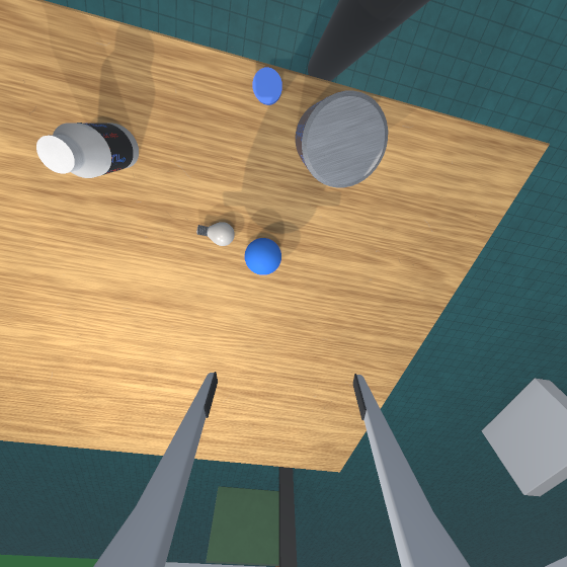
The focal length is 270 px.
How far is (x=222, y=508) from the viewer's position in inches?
84.21

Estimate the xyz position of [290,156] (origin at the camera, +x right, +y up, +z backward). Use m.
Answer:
(0.008, 0.157, -0.333)

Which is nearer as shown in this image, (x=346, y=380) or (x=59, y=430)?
(x=346, y=380)

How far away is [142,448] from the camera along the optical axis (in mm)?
653

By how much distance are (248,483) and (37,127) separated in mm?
2679

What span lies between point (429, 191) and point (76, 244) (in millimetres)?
496

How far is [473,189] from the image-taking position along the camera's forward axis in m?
0.357

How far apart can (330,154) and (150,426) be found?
670 mm

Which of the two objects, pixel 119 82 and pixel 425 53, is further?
pixel 425 53

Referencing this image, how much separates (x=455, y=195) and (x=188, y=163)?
0.350 m

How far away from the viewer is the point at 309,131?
8.80 inches

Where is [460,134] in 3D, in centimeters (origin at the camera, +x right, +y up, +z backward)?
(21.2, 17.9, -32.4)

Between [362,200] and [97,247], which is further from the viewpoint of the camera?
[97,247]

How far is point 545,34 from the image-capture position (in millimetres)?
835

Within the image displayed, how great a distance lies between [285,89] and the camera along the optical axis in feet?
0.980

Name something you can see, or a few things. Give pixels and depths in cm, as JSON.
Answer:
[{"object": "bulb", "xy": [218, 233], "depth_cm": 35.0}, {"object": "can", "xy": [342, 139], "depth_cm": 22.7}, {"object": "bottle", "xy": [88, 149], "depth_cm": 24.9}, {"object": "ball", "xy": [262, 256], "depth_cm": 34.8}, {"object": "cylinder", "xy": [267, 86], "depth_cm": 27.7}]

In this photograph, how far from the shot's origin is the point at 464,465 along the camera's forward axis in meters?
2.163

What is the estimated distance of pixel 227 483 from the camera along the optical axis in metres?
2.243
